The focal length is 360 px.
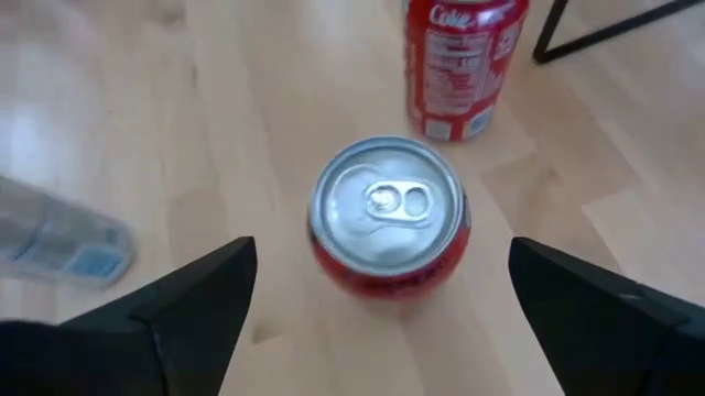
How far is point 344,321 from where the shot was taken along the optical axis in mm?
232

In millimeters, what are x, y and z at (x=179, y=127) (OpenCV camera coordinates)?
(-152, -63, 317)

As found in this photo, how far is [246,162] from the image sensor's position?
0.29 metres

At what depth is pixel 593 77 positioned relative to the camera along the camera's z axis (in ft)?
0.91

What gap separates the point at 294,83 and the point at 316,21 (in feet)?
0.25

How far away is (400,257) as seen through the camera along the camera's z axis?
129 mm

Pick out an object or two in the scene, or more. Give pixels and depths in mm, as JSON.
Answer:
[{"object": "red can", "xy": [388, 215], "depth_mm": 134}]

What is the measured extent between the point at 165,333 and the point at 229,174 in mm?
240

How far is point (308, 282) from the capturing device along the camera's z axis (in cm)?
24.6

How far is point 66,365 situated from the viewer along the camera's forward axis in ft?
0.14

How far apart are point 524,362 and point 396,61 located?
247mm

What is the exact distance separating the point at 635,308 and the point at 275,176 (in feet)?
0.81

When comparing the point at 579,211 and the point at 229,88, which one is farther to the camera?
the point at 229,88

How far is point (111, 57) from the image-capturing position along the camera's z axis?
14.48 inches

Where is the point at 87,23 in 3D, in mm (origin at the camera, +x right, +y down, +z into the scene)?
(-294, -195, 397)

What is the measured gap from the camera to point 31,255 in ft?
0.66

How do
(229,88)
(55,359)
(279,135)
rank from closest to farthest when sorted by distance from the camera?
(55,359), (279,135), (229,88)

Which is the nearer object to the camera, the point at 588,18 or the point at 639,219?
the point at 639,219
